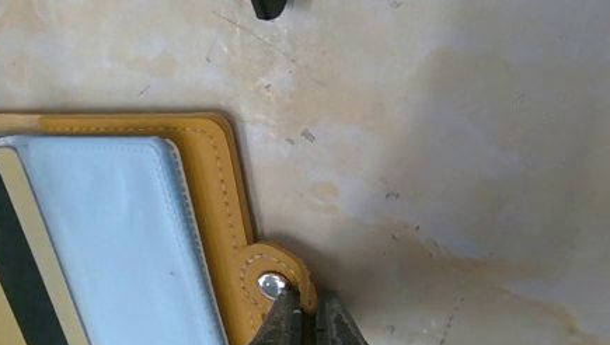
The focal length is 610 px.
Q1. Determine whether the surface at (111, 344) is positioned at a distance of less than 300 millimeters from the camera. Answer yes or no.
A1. Yes.

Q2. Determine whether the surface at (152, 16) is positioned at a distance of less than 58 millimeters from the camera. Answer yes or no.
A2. No.

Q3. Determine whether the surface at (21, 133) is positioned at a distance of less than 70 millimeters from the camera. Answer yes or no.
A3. No.

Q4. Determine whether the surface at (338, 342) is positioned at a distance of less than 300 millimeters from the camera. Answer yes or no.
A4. Yes.

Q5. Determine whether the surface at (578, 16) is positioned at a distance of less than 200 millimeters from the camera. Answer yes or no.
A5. Yes.

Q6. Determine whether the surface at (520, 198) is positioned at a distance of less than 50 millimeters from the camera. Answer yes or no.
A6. No.

